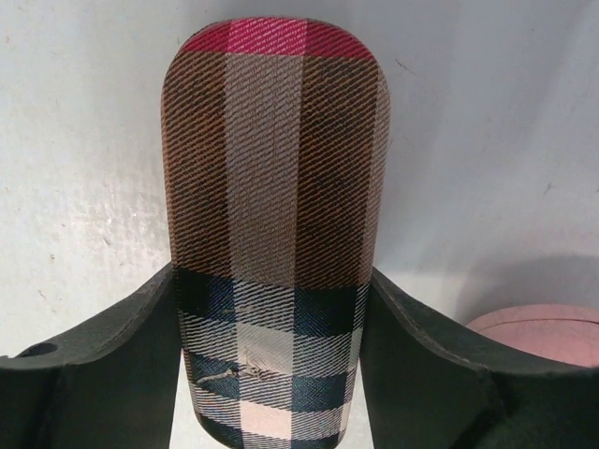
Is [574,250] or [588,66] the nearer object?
[588,66]

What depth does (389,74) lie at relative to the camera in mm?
123

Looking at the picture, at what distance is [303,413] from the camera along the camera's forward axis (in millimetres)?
124

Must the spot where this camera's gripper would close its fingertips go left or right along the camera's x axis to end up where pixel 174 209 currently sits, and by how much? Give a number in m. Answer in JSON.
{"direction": "left", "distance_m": 0.024}

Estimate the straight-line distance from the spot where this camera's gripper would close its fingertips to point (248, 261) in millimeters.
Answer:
43

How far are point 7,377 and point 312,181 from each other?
0.238ft

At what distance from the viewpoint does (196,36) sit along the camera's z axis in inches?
3.76

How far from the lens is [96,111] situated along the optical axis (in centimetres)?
13.0

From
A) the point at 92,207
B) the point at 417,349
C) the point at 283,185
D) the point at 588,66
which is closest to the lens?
the point at 417,349

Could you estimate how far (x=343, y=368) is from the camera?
0.388 ft

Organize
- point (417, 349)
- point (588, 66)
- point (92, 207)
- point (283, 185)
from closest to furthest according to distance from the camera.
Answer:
point (417, 349) → point (283, 185) → point (588, 66) → point (92, 207)

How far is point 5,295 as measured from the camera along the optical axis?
0.545 ft

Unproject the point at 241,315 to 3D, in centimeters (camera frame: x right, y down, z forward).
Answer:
(-1.7, 2.6, 11.3)

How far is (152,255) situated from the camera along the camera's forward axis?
0.506 ft

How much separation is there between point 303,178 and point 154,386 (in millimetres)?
57

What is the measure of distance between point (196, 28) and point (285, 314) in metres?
0.088

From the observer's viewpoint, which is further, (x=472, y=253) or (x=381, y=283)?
(x=472, y=253)

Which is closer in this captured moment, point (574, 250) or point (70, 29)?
point (70, 29)

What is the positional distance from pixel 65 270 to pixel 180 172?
9.2 centimetres

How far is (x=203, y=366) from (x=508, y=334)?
0.103 metres

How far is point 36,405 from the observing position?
0.045 meters

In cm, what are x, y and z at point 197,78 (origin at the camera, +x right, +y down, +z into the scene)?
(-2.4, -3.5, 9.4)

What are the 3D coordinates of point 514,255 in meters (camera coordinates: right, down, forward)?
(0.077, 0.011, 0.149)

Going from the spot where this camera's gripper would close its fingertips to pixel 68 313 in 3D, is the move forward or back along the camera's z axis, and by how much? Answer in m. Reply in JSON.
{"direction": "forward", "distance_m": 0.020}

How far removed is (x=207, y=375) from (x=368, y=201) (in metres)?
0.072

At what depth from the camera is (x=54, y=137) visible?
0.134 m

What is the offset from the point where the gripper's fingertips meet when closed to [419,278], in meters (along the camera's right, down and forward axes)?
(0.055, 0.003, 0.005)
